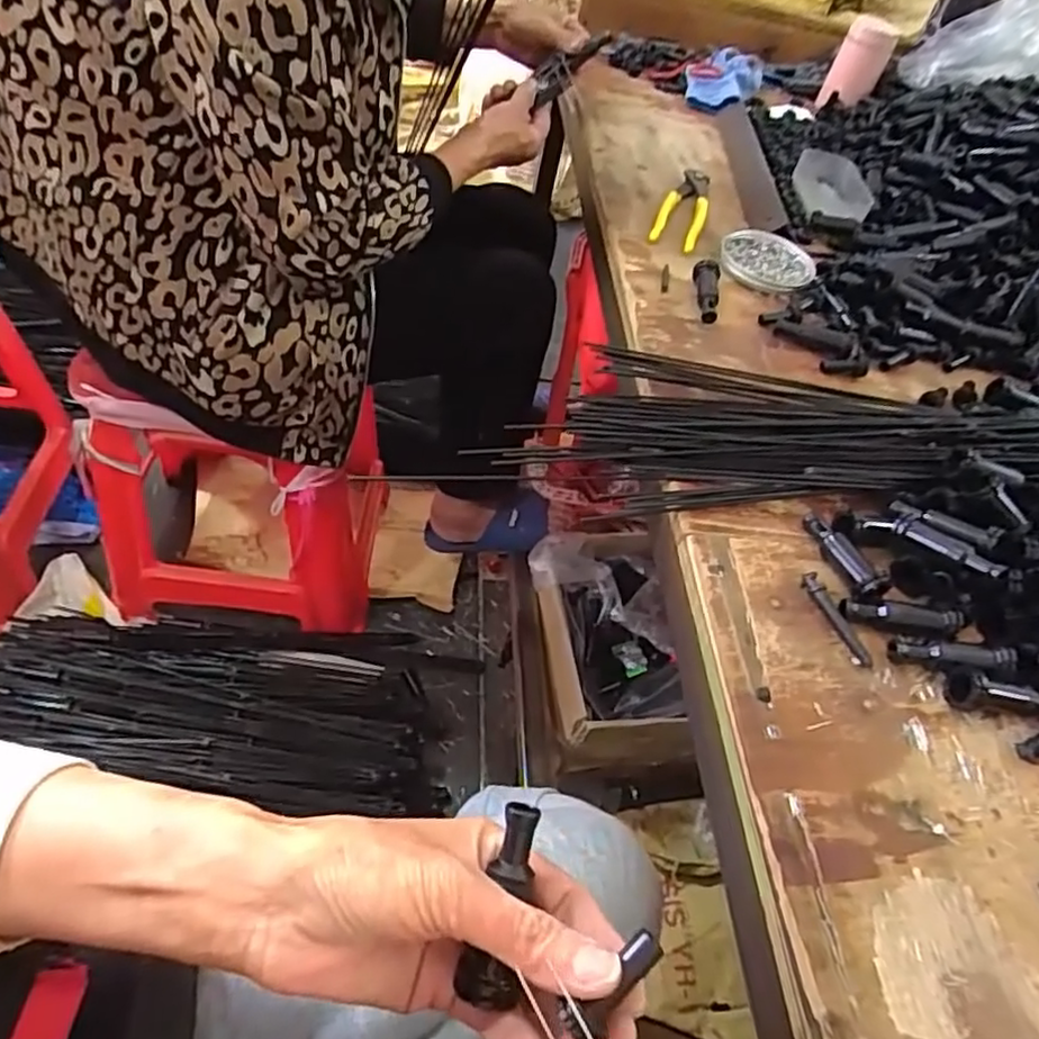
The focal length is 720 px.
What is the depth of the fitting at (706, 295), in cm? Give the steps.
Edge pixels: (706, 259), (706, 324)
Physical size: about 5.7 cm
Size in the image = 324 - 259 = 65 px
Depth = focal length * physical size / size in the image = 720 * 5.7 / 65 = 63.1 cm
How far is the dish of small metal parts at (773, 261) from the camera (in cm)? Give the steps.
Edge pixels: (719, 249), (816, 277)
Physical size: about 9.7 cm
Size in the image = sqrt((816 - 719)^2 + (277 - 249)^2) = 101 px
Depth = focal length * physical size / size in the image = 720 * 9.7 / 101 = 69.1 cm
